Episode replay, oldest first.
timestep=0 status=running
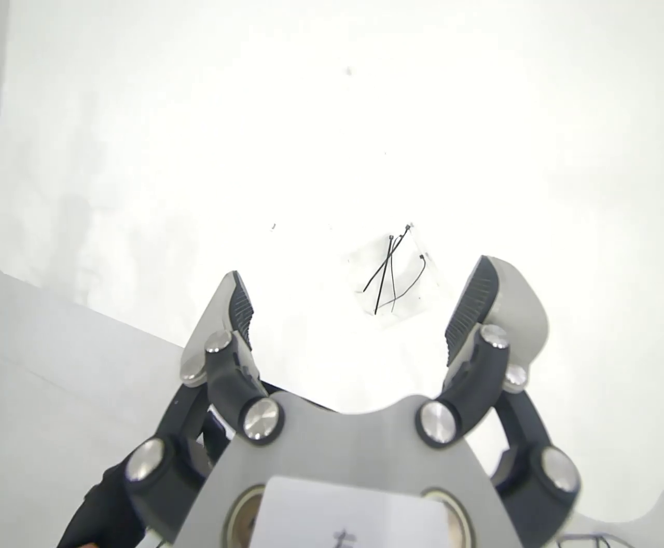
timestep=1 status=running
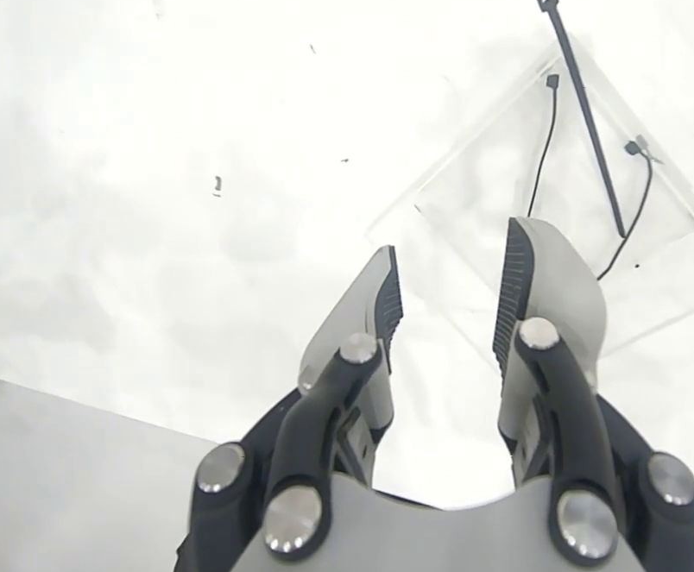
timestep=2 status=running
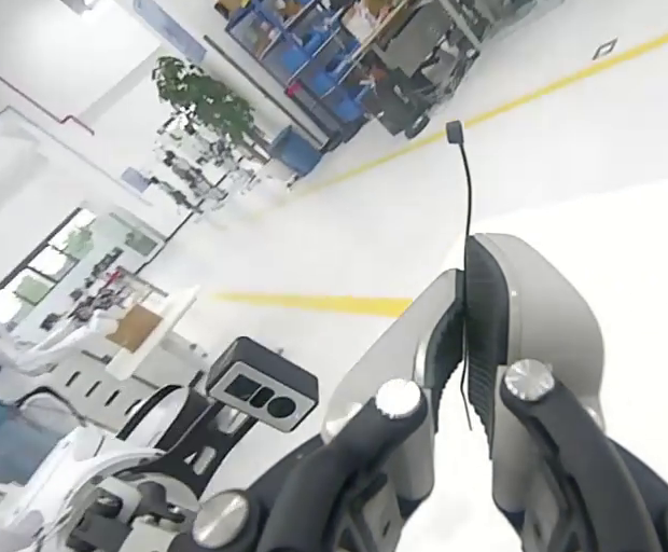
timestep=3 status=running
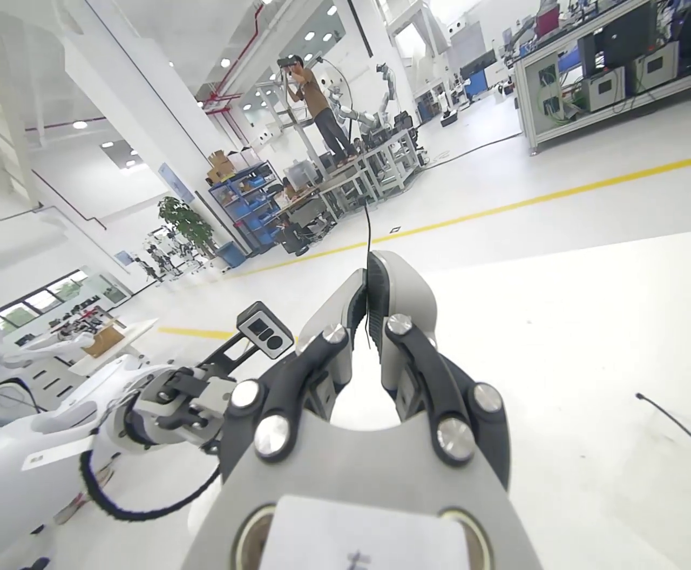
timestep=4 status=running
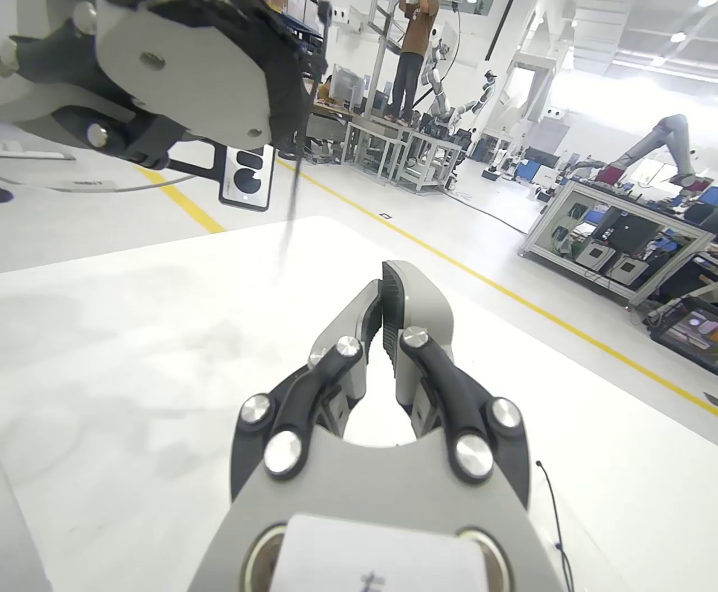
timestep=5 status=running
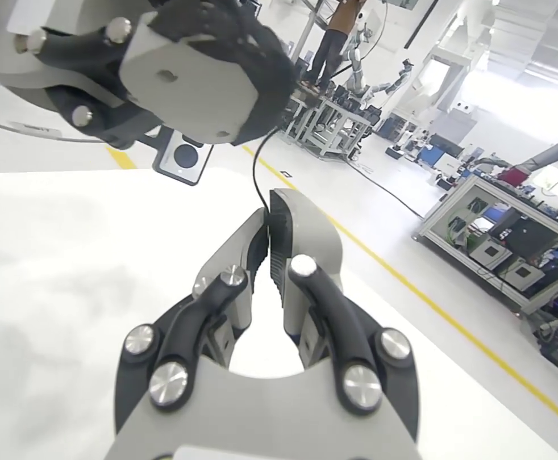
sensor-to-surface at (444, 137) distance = 5806 mm.
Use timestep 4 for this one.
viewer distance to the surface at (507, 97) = 5337 mm.
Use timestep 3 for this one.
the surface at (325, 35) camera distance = 5320 mm.
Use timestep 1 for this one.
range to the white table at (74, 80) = 233 mm.
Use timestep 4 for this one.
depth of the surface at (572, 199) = 2656 mm.
